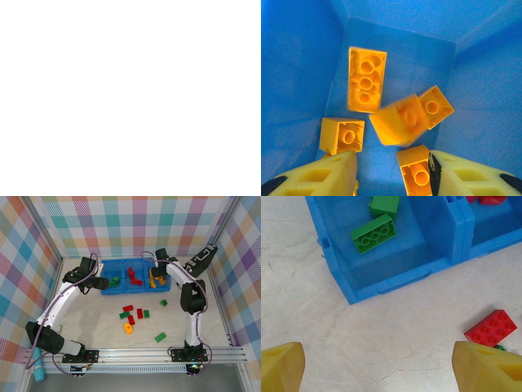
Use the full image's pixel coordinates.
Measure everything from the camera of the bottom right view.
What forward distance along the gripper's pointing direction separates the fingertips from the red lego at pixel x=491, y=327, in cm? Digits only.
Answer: 16.1
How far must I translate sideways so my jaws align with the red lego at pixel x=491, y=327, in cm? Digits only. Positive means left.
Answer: -16.2
